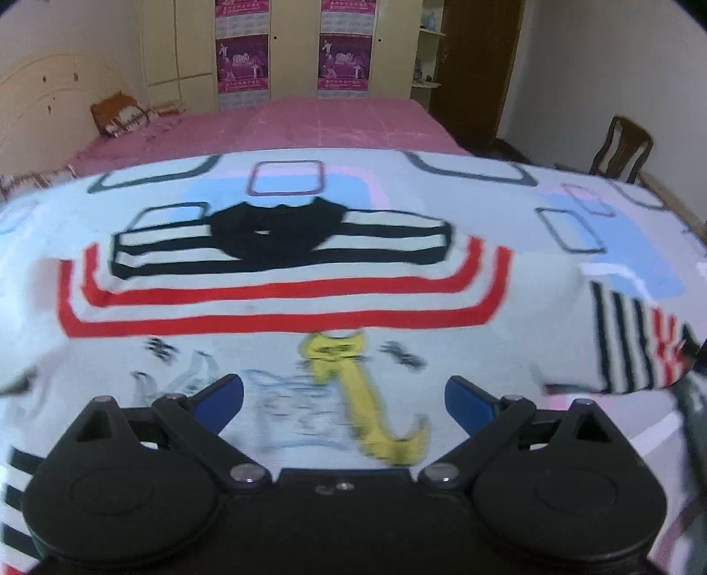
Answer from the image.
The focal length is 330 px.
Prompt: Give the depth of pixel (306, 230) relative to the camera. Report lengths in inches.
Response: 13.4 in

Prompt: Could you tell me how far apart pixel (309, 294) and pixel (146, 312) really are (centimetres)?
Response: 15.0 cm

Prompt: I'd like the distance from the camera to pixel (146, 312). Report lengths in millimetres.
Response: 254 mm

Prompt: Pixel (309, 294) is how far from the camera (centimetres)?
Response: 28.2 cm

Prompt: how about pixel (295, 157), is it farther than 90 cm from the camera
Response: no

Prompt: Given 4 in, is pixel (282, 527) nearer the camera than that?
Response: yes

